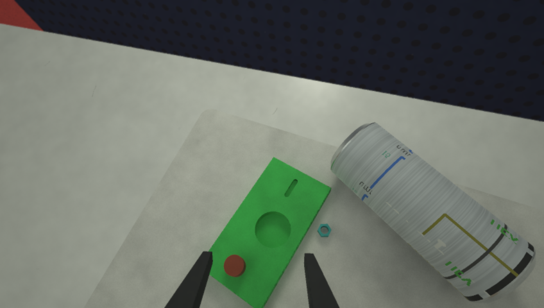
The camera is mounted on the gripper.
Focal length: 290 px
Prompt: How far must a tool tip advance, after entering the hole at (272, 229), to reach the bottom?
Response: 0.8 cm

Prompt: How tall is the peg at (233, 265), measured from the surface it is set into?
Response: 0.9 cm

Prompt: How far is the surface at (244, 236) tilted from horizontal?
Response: 0 deg

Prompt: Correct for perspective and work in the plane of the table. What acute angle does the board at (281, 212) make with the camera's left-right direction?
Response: 57 deg

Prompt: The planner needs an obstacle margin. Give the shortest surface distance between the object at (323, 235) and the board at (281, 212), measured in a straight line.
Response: 0.6 cm

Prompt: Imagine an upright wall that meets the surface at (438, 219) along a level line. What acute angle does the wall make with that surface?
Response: 65 deg

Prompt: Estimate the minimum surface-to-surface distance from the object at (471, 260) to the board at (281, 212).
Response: 1.0 cm

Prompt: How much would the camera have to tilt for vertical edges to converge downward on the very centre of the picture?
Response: 27 deg

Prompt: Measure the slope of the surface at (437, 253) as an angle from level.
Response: 65 deg

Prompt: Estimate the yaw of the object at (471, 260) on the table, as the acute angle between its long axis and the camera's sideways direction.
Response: 50 deg

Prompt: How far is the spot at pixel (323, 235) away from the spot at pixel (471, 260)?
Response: 9.7 cm

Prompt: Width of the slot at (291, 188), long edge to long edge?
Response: 0.4 cm

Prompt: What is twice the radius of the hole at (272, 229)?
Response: 2.9 cm

